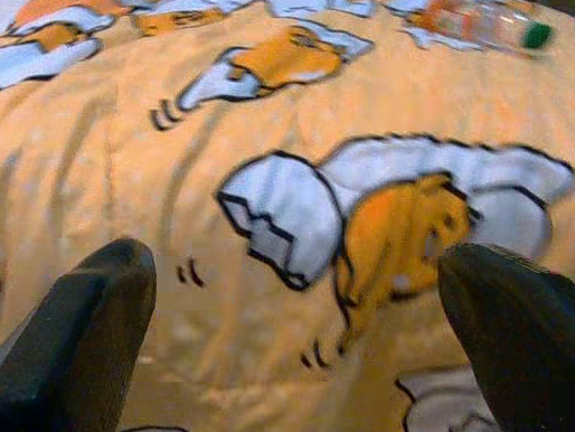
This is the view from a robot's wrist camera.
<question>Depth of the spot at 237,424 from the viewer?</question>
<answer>about 0.404m</answer>
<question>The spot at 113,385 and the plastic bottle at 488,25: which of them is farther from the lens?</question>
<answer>the plastic bottle at 488,25</answer>
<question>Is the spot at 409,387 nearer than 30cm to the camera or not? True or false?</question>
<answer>false</answer>
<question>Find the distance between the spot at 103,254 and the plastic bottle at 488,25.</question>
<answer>about 0.635m</answer>
